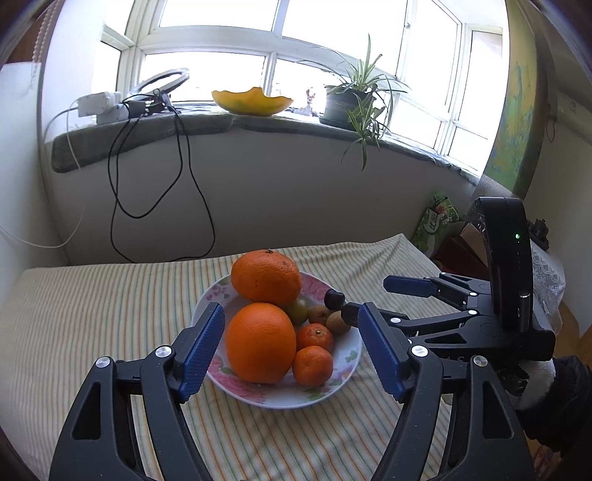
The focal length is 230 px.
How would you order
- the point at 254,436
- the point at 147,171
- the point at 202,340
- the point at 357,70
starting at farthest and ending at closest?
the point at 357,70, the point at 147,171, the point at 254,436, the point at 202,340

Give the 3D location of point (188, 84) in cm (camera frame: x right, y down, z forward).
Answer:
(-52.1, -81.1, 84.3)

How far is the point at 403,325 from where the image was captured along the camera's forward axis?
11.8 centimetres

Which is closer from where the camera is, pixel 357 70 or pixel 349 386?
pixel 349 386

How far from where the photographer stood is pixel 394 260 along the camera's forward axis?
15.80 inches

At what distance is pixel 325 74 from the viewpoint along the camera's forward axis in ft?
3.344

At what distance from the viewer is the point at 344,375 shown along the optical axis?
0.603 feet

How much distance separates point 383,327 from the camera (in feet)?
0.298

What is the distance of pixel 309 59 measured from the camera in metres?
0.920

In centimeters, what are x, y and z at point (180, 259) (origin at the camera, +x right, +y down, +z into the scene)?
(-27.6, 3.3, 51.7)

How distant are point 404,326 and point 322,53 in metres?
1.374

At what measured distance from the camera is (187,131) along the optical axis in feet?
1.184

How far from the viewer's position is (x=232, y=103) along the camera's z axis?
38.3 centimetres

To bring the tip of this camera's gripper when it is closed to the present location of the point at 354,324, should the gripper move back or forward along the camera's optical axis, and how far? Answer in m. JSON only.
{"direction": "forward", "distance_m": 0.034}

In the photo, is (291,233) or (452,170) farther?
(452,170)

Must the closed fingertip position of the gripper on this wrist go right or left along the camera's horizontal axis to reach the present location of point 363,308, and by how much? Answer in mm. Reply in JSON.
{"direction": "right", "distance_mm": 37}

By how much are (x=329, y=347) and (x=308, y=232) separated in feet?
1.440

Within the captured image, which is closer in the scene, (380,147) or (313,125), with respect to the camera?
(313,125)

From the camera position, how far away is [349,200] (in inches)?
24.02

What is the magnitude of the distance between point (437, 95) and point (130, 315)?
217.0cm

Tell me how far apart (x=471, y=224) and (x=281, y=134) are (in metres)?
0.697

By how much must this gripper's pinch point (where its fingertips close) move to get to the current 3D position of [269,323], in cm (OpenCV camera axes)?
(-1.8, 2.9, 4.9)

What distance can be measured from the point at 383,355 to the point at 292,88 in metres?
1.304

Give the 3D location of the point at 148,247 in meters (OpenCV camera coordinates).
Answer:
(-0.339, 0.002, 0.463)

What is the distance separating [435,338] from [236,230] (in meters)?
0.497

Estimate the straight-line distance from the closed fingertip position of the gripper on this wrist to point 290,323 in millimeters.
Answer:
75

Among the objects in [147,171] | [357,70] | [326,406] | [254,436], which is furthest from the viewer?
[357,70]
